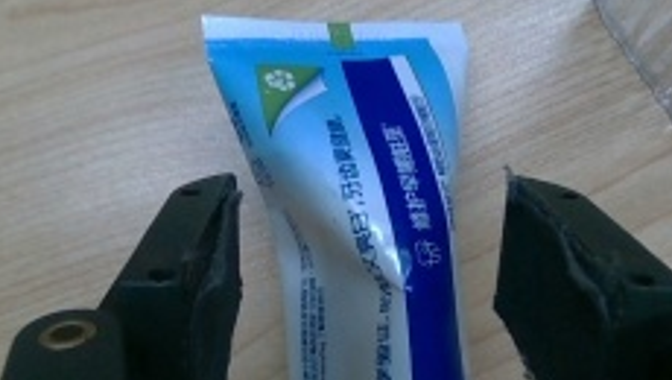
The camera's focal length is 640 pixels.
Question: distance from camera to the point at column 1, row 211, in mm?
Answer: 157mm, roughly.

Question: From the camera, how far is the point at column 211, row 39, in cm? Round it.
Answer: About 13cm from the camera.

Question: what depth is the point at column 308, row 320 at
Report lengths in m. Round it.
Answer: It's 0.13m away.

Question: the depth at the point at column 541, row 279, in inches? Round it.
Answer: That's 4in.

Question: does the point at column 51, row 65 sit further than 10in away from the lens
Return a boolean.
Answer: false

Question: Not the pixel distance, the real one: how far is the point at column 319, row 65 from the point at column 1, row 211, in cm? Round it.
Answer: 9cm

